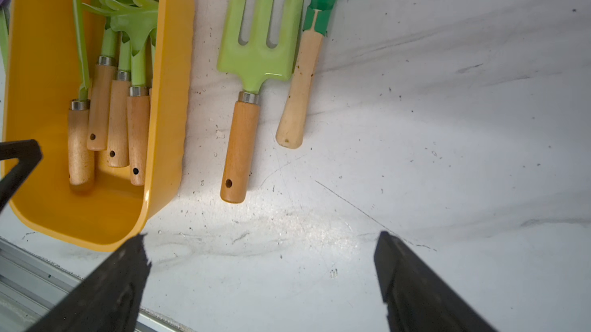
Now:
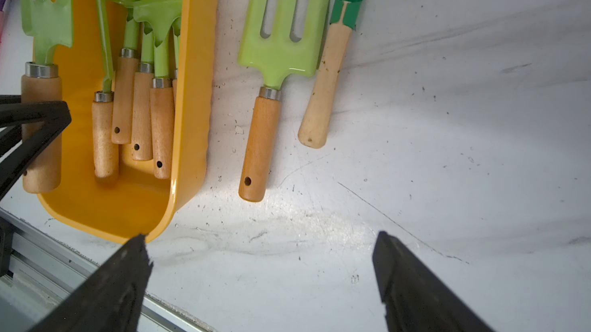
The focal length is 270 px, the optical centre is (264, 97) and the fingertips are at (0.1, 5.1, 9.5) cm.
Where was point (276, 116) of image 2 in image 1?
[255, 120]
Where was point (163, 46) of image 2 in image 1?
[140, 55]
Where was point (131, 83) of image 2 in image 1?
[108, 91]
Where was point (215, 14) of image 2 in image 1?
[192, 24]
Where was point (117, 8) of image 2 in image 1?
[95, 17]
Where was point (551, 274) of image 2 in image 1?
[508, 255]
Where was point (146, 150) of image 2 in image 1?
[122, 157]
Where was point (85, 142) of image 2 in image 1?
[60, 149]
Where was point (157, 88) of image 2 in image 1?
[134, 96]
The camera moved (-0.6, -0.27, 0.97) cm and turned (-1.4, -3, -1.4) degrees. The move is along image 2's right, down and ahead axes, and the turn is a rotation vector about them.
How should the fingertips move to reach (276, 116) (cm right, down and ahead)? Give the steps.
Same point in image 1: (255, 120)
Lens distortion: small
Corrected for the turn = (255, 120) rotated by (1.4, 3, 1.4) degrees = (269, 113)
Shift in x = 269 - 276 = -7 px, too small to triangulate
Depth by eye ≈ 22.1 cm
Right of the camera ≈ 1.0 cm
Down from the camera ≈ 1.4 cm
Offset = (right, down, depth) - fingertips = (1.0, 1.4, 22.1) - (0.1, 5.1, 9.5) = (0.9, -3.7, 12.6) cm
Between the fingers? no
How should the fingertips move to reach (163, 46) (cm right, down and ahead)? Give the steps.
Same point in image 1: (140, 55)
Lens distortion: small
Corrected for the turn = (140, 55) rotated by (1.4, 3, 1.4) degrees = (157, 46)
Shift in x = 157 - 163 = -6 px, too small to triangulate
Depth by eye ≈ 24.6 cm
Right of the camera ≈ -9.3 cm
Down from the camera ≈ -4.4 cm
Offset = (right, down, depth) - fingertips = (-9.3, -4.4, 24.6) - (0.1, 5.1, 9.5) = (-9.4, -9.5, 15.1) cm
Between the fingers? no
